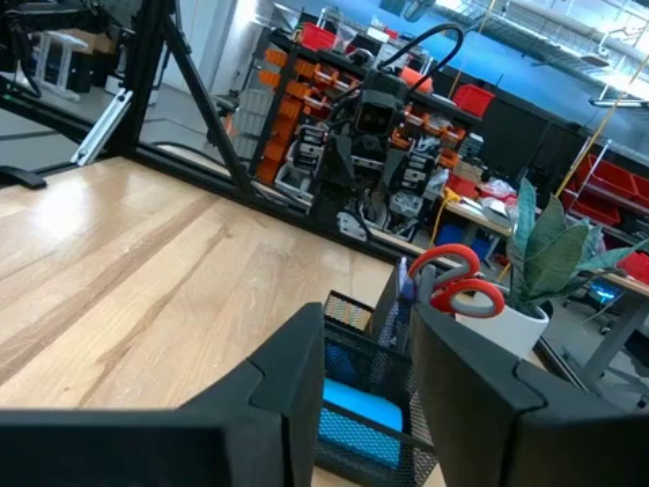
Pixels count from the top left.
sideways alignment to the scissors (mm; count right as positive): 84
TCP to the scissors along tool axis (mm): 224
